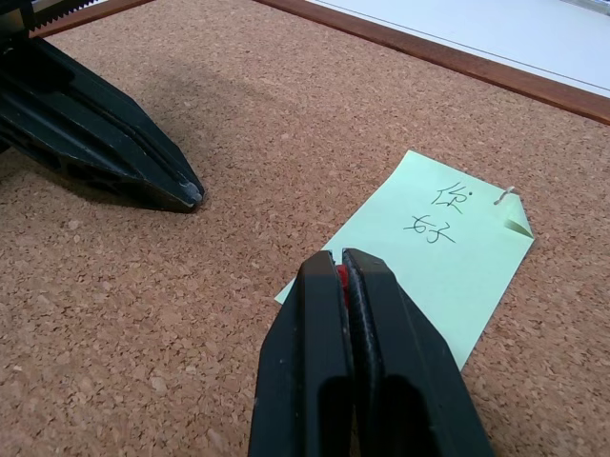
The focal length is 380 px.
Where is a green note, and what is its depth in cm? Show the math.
Position in the image: (454, 248)
Endpoints: (379, 188), (503, 293)
Size in pixels = √((503 − 379)² + (293 − 188)²) = 162 px
Real size ≈ 5.2 cm
Distance = focal length × real size / size in pixels = 380 × 5.2 / 162 = 12.2 cm
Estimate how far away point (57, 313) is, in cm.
10.5
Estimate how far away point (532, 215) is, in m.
0.125
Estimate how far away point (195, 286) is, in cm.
11.0
